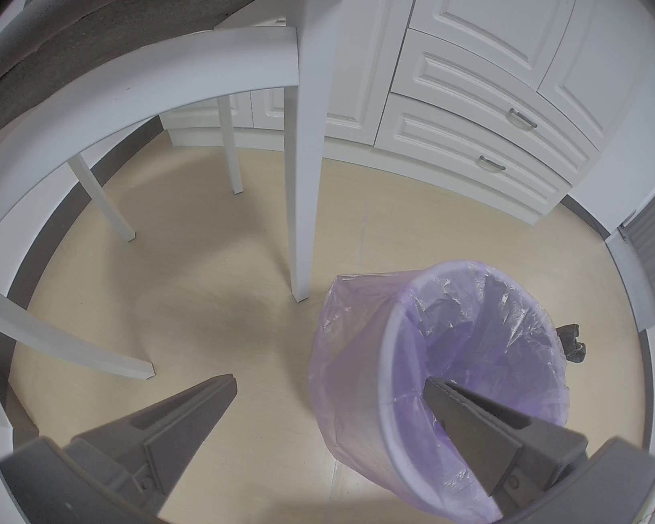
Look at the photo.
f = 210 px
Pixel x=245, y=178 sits 59.3 centimetres from the camera.
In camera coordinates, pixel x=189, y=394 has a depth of 6.2 centimetres.
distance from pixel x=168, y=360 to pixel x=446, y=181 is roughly 94.1 centimetres
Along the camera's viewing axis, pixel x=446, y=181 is 67.0 centimetres out.
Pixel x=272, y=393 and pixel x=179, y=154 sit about 87.3 centimetres from each other.
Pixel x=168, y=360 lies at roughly 29.9 centimetres from the camera.
